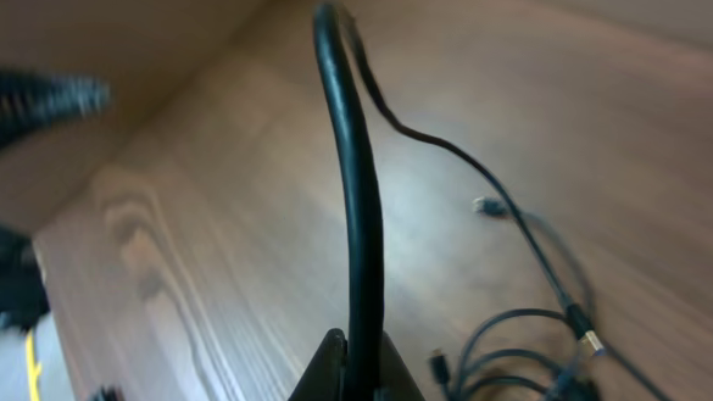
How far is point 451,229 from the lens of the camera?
1.370ft

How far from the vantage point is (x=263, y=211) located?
52.9cm

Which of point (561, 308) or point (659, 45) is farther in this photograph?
point (659, 45)

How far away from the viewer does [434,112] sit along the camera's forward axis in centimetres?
49.2

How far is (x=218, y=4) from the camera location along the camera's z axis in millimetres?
709

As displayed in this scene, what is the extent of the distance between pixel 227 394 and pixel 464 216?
32.6cm

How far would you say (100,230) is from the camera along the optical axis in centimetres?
64.8

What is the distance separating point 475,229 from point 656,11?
0.30 meters

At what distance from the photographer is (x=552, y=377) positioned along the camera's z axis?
0.33 m

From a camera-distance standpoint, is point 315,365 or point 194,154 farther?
point 194,154

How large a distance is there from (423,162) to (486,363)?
0.23 meters

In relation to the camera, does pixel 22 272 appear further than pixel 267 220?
Yes

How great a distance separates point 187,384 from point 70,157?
482 mm

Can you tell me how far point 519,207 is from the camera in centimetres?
40.0

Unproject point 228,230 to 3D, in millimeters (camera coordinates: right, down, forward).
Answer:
(-174, 41, 538)

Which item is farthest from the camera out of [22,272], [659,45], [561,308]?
[22,272]

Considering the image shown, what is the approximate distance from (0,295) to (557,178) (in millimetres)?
2168

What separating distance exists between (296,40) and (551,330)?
56.8 cm

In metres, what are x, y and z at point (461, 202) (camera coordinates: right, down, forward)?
(0.113, 0.003, 0.426)

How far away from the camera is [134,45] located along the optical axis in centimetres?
66.2

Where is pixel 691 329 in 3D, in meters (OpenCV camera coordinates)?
(0.265, 0.102, 0.306)

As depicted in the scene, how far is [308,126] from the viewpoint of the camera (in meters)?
0.56

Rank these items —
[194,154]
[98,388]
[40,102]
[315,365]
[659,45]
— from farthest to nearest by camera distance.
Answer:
1. [194,154]
2. [98,388]
3. [659,45]
4. [40,102]
5. [315,365]
